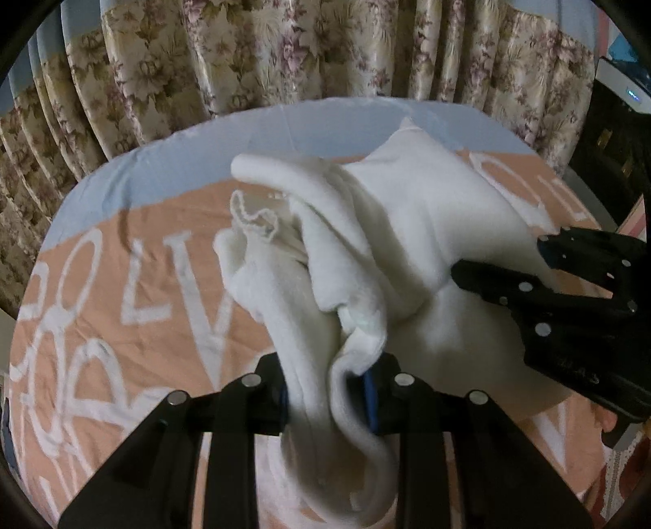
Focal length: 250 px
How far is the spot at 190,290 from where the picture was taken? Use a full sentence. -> The spot at 190,290 lies at roughly 7.4 inches from the camera.
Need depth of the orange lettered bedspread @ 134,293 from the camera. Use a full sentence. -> The distance between the lens and the orange lettered bedspread @ 134,293 is 7.3 inches.
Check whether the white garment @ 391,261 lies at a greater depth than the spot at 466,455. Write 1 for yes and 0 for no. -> 1
